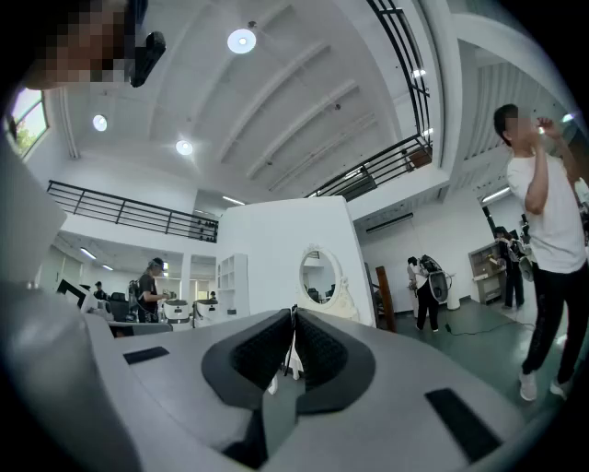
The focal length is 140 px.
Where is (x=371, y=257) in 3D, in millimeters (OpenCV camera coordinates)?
(2219, 570, 3658)

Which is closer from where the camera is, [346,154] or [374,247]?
[374,247]

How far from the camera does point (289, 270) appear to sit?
176.5cm

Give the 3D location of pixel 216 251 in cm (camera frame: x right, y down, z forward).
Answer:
(-234.6, 40.9, 389.5)

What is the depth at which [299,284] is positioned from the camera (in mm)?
1592

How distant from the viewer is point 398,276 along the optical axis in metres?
3.07

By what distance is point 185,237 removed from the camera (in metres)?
3.40

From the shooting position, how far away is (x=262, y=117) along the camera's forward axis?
3.76 m

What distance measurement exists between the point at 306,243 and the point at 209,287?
12.910ft

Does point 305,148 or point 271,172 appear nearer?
point 305,148

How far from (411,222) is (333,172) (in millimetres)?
4440

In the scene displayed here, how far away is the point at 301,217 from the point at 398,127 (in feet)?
16.21

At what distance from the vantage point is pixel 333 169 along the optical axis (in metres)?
6.06

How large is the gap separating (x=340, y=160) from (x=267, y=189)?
3800 millimetres

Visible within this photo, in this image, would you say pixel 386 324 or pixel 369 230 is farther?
pixel 369 230

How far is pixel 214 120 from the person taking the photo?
3365mm

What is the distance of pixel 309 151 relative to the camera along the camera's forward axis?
17.107 ft

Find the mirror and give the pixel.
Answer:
[317, 275]
